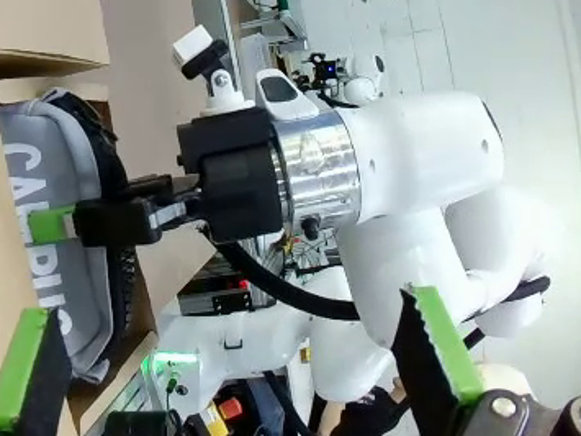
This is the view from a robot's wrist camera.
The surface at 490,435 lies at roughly 0.089 m from the camera.
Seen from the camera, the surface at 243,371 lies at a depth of 1.057 m.
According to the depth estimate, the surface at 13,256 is 0.330 m from the camera.
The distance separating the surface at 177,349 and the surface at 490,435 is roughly 1.006 m.
